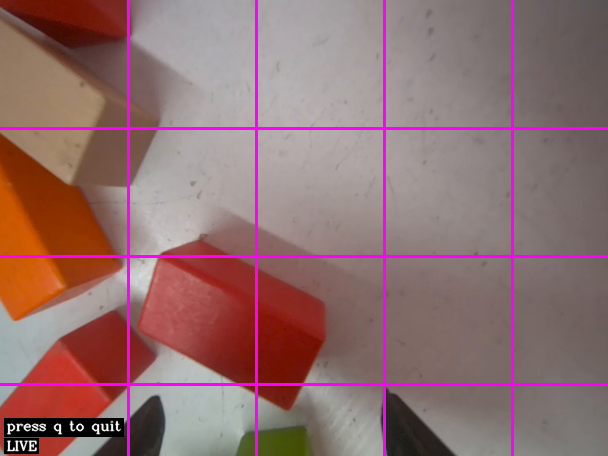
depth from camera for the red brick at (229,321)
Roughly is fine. roughly 9 cm
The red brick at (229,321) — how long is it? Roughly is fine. roughly 6 cm
